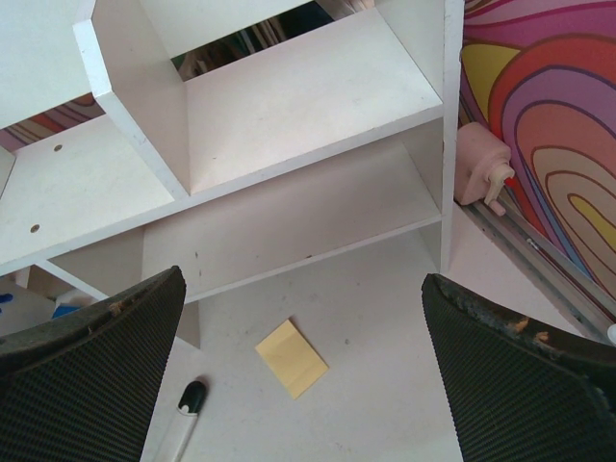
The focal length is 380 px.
[request] How far does the hand need to go straight ahead to be even with the white bookshelf at [304, 153]? Report lengths in cm.
[reply] 12.4cm forward.
[request] How far past the fingertips, in the pointing direction, is the yellow sticky note at [285, 350]? Report lengths in cm.
[reply] About 9.8cm.
[request] So if I just push forward from here, do I pass within 1.9cm of the white bookshelf at [304, 153]?
[reply] no
[request] How far left or right should I steer the arm to line up with the yellow sticky note at [285, 350]? Report lengths in cm.
[reply] Approximately 2.5cm left.
